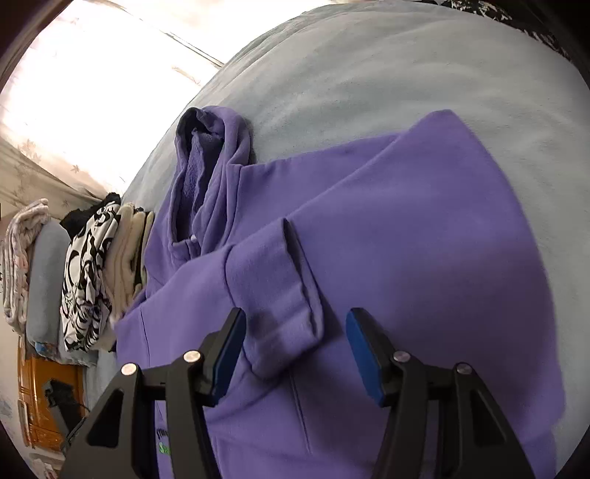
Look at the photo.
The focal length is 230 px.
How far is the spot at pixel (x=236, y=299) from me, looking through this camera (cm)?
The depth is 14.7 cm.

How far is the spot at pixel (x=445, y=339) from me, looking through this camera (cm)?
The depth is 8.2 cm.

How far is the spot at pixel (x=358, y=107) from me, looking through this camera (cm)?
The depth is 17.3 cm.

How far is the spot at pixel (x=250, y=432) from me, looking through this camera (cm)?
The depth is 11.9 cm.

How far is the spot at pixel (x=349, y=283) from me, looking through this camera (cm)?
The depth is 12.3 cm.

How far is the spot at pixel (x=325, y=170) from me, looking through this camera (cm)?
The depth is 16.6 cm.

